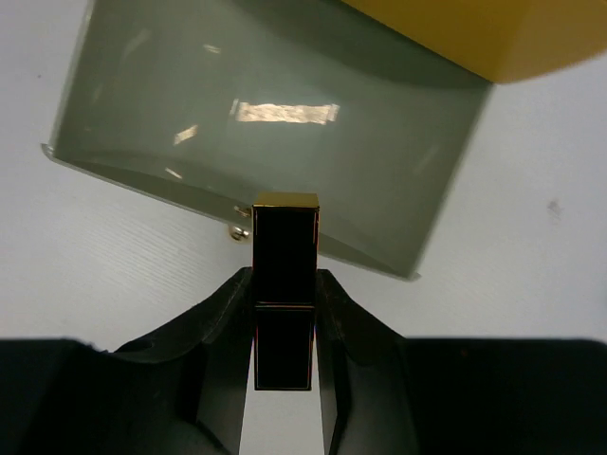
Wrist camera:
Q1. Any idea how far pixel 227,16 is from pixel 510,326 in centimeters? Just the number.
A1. 35.1

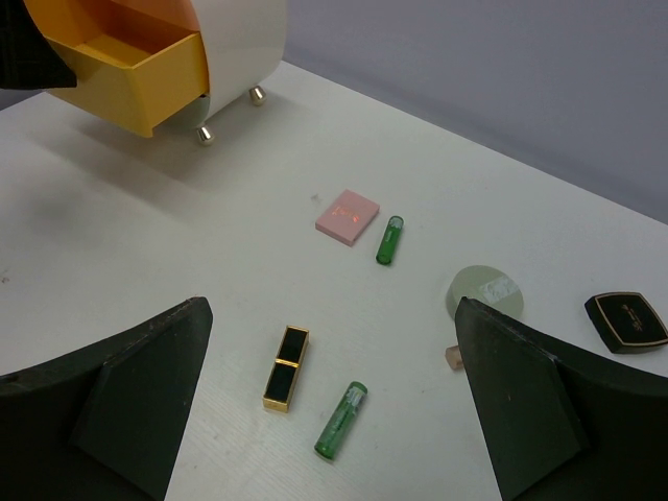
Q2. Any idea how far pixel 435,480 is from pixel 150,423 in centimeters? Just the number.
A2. 31.1

